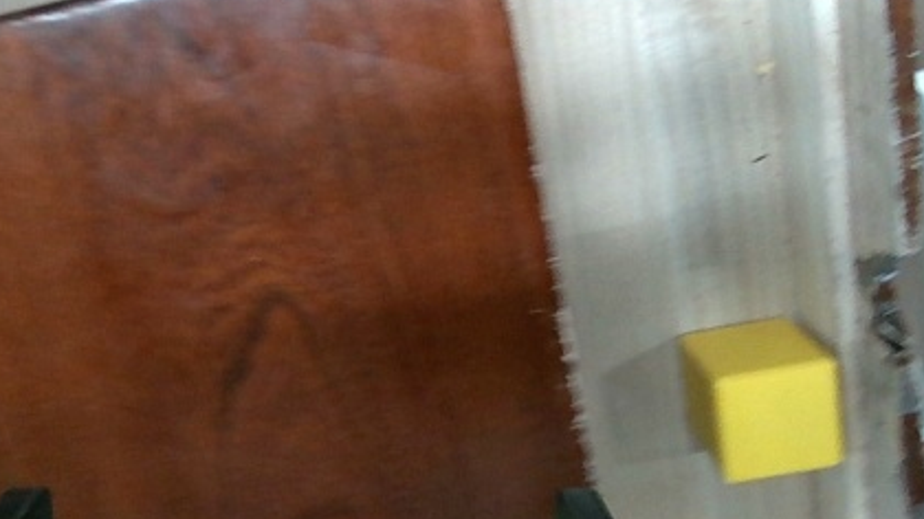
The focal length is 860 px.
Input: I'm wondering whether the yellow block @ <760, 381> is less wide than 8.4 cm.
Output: Yep.
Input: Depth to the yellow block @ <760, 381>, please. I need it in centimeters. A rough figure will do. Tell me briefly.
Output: Close to 35 cm.
